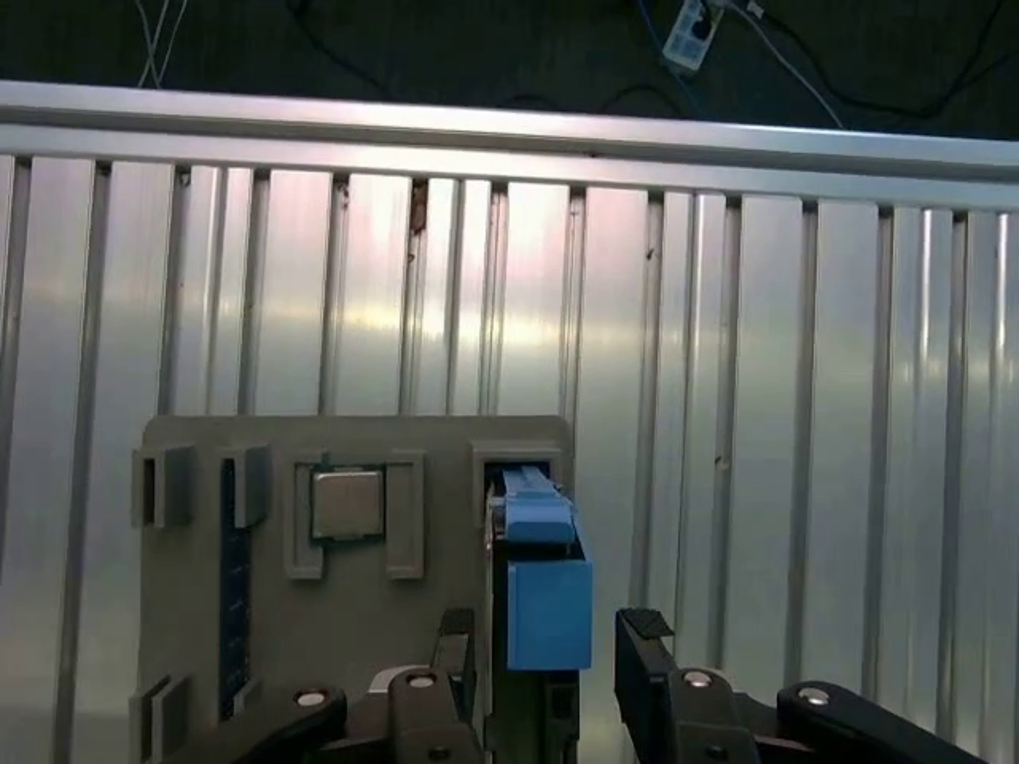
Width of the square chip @ (346,505) please. Measure in inches. Format: JSON -> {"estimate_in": 1.3}
Depth to the square chip @ (346,505), please. Measure in inches. Format: JSON -> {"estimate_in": 11.6}
